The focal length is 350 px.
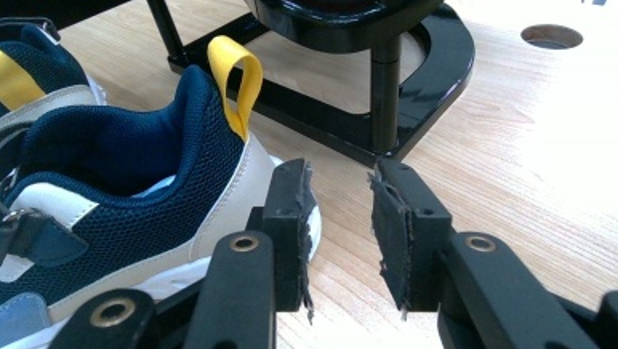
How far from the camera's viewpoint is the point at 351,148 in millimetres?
235

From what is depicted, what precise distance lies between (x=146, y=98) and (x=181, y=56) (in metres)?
0.059

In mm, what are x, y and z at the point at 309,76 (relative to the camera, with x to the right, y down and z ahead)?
(1, -91, 319)

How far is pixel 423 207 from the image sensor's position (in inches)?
3.04

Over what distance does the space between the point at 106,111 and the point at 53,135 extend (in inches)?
0.93

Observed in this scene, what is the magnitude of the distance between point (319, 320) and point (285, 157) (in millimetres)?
117

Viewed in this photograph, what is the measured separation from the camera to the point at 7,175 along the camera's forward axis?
0.145 meters

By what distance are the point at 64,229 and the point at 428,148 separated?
0.208 m

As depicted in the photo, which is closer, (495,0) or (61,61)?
(61,61)

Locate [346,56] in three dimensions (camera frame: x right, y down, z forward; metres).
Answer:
(0.036, -0.113, 0.332)

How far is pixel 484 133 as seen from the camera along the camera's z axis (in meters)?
0.240

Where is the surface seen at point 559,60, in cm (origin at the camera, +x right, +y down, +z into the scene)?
(21.2, -9.7, 28.9)

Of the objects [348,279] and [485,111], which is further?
[485,111]

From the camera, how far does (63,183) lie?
12.3 cm

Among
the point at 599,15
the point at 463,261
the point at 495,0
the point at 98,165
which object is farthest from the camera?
the point at 495,0

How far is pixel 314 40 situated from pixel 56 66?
0.144 m

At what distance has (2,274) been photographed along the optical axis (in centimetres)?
13.5

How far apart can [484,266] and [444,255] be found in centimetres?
1.2

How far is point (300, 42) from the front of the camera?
179mm

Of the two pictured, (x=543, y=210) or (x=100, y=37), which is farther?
(x=100, y=37)

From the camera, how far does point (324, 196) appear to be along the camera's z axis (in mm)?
221

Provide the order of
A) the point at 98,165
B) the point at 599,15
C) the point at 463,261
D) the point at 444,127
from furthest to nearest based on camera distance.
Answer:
the point at 599,15 > the point at 444,127 > the point at 98,165 > the point at 463,261

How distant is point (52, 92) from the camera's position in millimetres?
193
